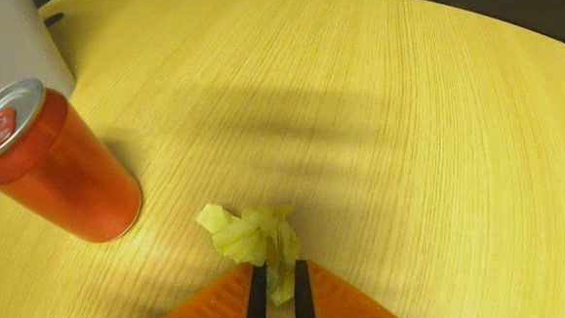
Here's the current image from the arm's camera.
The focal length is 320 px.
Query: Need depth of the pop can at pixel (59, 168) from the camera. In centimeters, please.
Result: 11.9 cm.
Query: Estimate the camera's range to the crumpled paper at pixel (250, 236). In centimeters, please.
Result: I'd estimate 16.4 cm.
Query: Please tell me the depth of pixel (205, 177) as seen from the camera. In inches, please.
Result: Around 8.6 in.
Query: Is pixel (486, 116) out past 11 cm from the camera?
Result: yes
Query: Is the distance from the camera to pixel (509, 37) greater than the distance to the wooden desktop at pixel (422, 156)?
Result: yes
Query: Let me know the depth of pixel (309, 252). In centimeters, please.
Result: Roughly 18.5 cm from the viewpoint.
